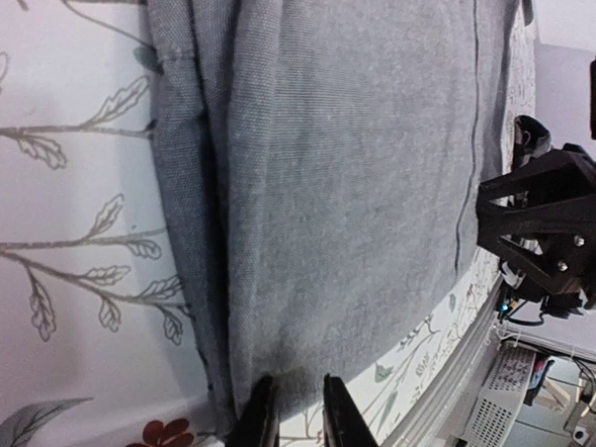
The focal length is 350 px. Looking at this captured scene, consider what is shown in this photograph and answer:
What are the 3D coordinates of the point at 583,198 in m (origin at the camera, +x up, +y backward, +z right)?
(0.013, -0.145, 0.157)

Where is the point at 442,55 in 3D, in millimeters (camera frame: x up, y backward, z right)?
(70, -123, 60)

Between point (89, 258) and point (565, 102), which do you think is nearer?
point (89, 258)

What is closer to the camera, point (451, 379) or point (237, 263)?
point (237, 263)

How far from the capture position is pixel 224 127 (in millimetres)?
62

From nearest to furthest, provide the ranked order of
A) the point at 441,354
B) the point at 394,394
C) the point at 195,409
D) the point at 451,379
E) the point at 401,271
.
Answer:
1. the point at 195,409
2. the point at 401,271
3. the point at 394,394
4. the point at 441,354
5. the point at 451,379

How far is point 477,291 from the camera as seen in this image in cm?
31.6

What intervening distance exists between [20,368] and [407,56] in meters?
0.135

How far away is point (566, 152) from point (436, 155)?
12.3 cm

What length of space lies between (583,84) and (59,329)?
2.712ft

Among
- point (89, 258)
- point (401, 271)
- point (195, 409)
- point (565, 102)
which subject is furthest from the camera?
point (565, 102)

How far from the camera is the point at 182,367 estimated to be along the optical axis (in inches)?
2.94

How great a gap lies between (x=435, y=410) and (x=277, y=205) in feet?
1.089

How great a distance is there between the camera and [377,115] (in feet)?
0.321

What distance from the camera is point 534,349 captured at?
2.276ft

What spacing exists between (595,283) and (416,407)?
16.4 cm

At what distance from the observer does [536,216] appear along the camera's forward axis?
15.3cm

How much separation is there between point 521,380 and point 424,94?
796 millimetres

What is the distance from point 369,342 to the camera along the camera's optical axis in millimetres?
128

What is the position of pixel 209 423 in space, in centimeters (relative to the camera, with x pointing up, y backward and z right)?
(-5.6, -8.4, -2.5)

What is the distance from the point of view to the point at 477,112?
0.168 m

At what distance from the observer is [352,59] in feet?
0.279
